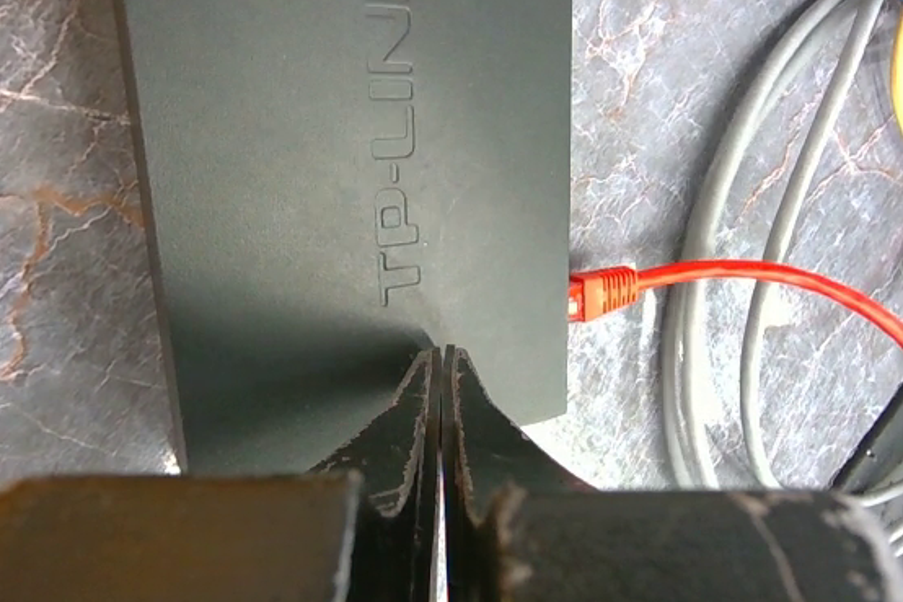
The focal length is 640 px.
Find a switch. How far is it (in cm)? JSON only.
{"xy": [343, 137], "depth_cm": 13.2}
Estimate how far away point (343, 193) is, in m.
0.135
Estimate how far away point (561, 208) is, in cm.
16.3
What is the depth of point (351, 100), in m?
0.132
